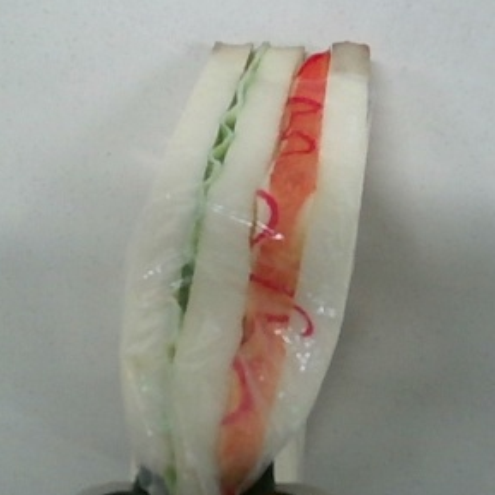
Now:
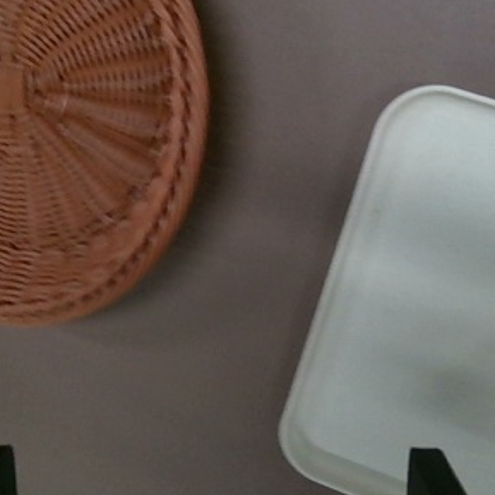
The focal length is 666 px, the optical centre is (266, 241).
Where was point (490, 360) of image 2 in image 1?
[23, 273]
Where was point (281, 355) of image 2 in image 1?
out of view
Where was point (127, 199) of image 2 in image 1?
out of view
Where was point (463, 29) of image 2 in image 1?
out of view
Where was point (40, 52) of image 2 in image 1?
out of view
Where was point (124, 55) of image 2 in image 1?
out of view
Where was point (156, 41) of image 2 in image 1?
out of view
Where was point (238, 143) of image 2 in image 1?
out of view
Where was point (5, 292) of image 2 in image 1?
out of view
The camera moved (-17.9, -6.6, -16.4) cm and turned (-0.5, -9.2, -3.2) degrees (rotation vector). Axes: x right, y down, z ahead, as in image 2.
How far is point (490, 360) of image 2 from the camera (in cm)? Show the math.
In image 1: (23, 273)
Lens distortion: small
Without the rotation = (23, 273) rotated by (0.5, 9.2, 3.2) degrees = (137, 256)
Parallax in x = 137 - 490 = -353 px
Pixels from centre = 137 - 266 = -129 px
Depth = (focal length * move right - pixels from centre * move ahead) / parallax = (666 * (-17.9) - (-129) * (-16.4)) / (-353) = (-11921.4 - 2115.6) / (-353) = -14037 / (-353) = 39.8 cm
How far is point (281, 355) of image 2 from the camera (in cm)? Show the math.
In image 1: out of view, so can't triangulate
Estimated depth: about 43.6 cm
